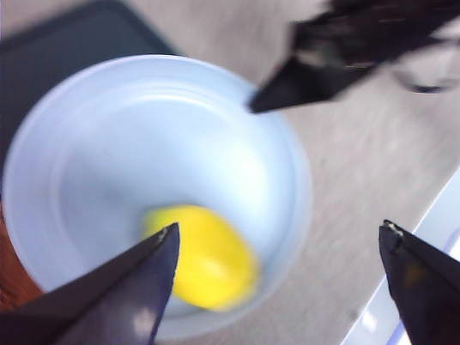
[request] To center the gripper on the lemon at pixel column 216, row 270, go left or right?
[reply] left
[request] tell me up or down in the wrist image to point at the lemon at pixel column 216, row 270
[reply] down
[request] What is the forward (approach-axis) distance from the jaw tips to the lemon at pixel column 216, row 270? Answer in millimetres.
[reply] 104
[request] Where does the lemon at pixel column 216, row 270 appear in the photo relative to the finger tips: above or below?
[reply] below
